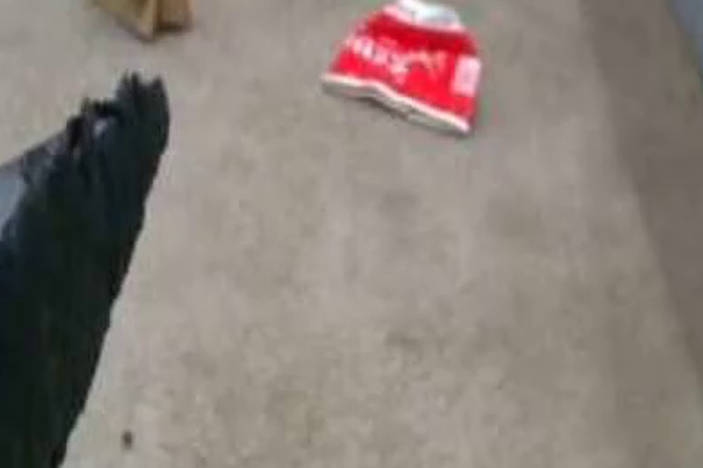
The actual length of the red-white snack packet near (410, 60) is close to 0.152m.
